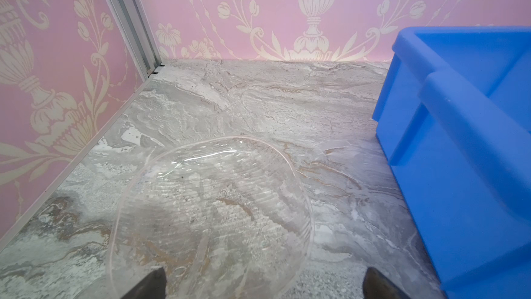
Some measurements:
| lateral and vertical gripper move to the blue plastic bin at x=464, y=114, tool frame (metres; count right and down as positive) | [+0.097, -0.063] |
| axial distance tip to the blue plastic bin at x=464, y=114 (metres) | 0.035 |
